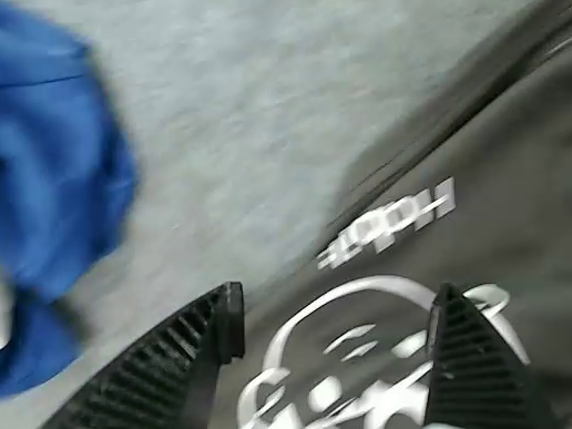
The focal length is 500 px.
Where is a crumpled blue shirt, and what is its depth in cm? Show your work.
Position in the image: (24, 121)
Edges: (30, 13), (30, 388)
Span in pixels = 388 - 13 = 375 px
Real span ~ 19.0 cm
Distance from the camera = focal length * real span / span in pixels = 500 * 19.0 / 375 = 25.3 cm
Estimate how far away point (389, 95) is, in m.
0.251
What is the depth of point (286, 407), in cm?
26.8
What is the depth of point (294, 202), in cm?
26.2
